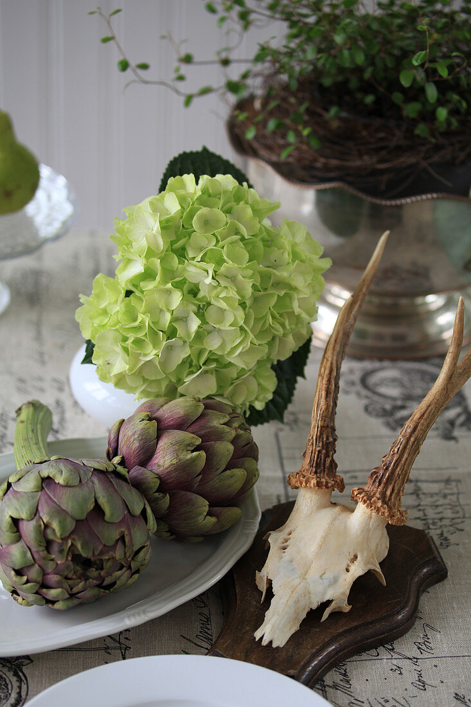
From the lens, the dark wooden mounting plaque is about 0.588 metres away.
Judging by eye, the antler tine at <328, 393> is 0.646 metres from the camera.
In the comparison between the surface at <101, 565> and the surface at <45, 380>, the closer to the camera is the surface at <101, 565>.
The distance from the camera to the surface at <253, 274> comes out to 0.645 metres.
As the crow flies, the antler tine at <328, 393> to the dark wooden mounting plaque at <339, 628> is 0.145 metres.
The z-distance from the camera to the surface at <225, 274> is 0.638 metres.
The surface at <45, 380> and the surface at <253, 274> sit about 0.294 metres from each other.
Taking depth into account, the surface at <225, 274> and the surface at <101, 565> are 0.196 metres apart.
